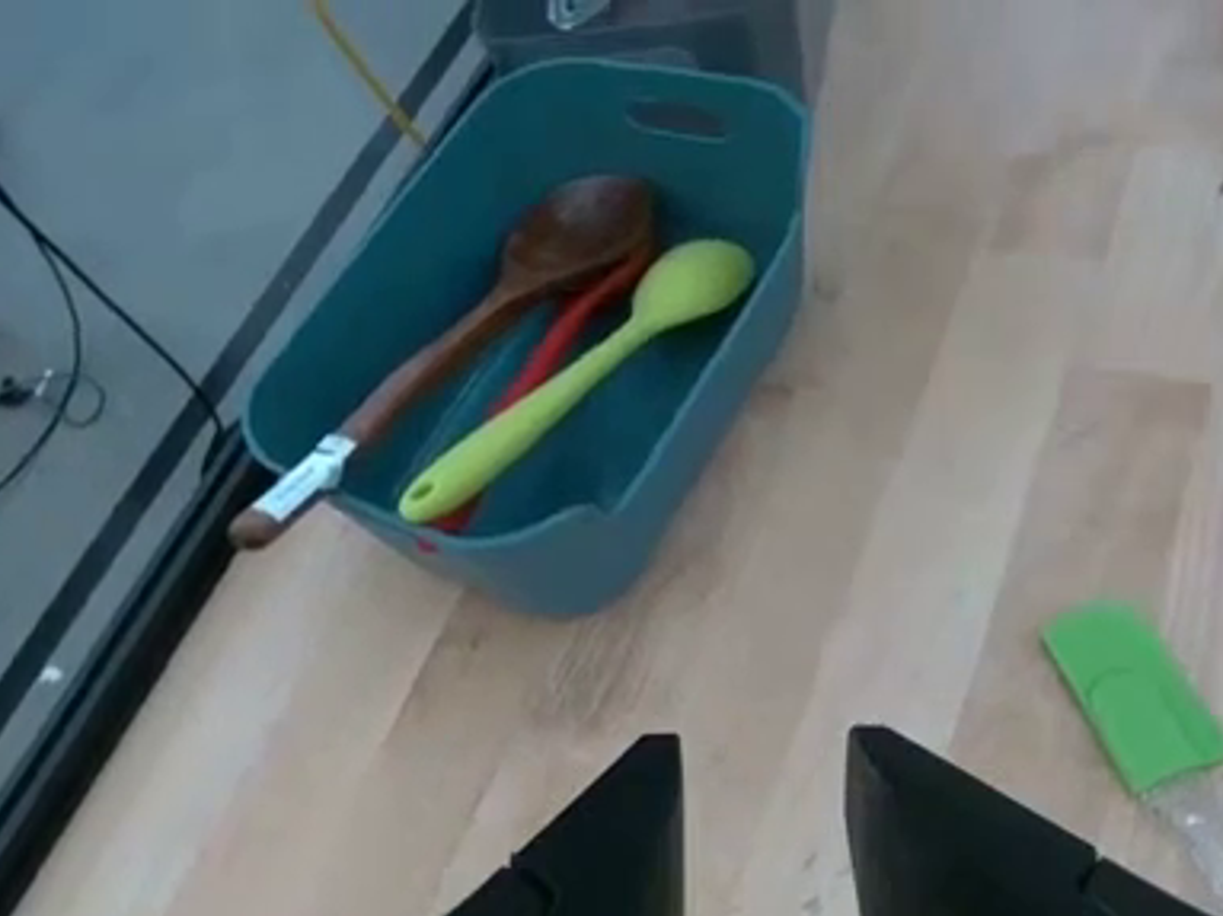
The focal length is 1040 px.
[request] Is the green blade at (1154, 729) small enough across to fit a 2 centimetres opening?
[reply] No
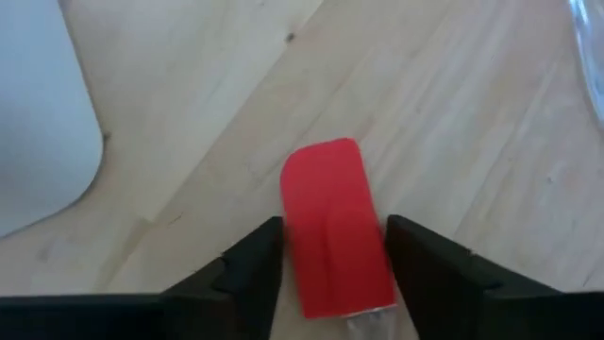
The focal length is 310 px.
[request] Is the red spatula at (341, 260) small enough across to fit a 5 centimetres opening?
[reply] Yes
